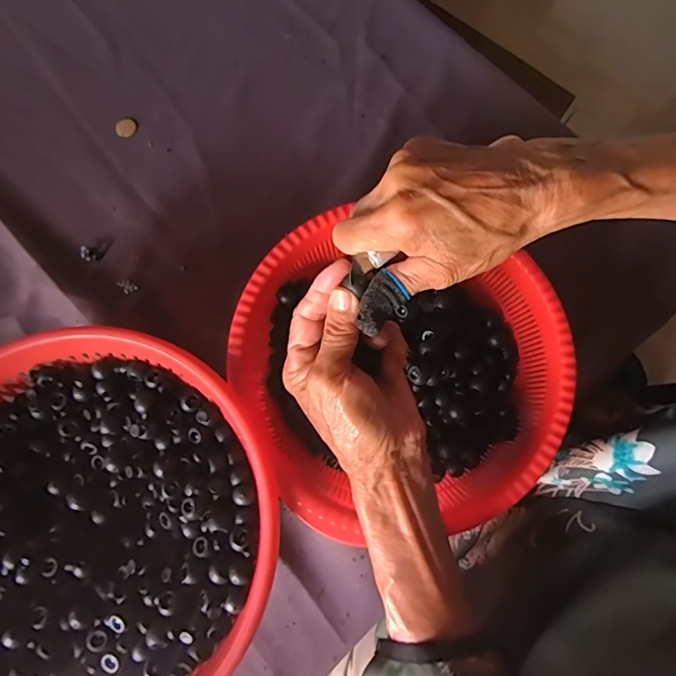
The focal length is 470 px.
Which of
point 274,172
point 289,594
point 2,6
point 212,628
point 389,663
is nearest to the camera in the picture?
point 389,663

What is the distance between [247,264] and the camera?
1.440 feet

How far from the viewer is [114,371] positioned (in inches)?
13.69

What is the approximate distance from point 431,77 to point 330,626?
0.509m

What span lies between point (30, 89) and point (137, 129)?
0.393 ft

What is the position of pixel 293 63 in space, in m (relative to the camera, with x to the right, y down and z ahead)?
(-0.046, -0.285, 0.486)

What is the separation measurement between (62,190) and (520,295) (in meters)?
0.427

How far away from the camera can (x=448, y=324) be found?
36.2 centimetres

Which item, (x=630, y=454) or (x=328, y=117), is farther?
(x=328, y=117)

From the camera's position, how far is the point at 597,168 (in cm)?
23.6

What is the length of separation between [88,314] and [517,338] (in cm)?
36.4

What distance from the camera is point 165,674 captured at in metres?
0.290

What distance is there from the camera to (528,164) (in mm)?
238

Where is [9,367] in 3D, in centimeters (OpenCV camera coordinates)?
(-23.0, 2.0, 33.3)

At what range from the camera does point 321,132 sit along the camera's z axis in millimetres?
463

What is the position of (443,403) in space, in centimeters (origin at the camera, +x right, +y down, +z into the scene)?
(7.9, 4.9, 35.5)

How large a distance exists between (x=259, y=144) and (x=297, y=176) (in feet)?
0.169

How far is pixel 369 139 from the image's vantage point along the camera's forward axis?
0.468 m

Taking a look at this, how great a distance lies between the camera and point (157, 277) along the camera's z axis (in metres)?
0.430

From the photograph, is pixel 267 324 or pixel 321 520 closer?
pixel 321 520

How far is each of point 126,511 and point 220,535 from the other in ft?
0.253

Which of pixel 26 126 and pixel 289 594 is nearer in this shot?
pixel 289 594

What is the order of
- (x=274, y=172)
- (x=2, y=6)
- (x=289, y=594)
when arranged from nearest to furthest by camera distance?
(x=289, y=594) → (x=274, y=172) → (x=2, y=6)
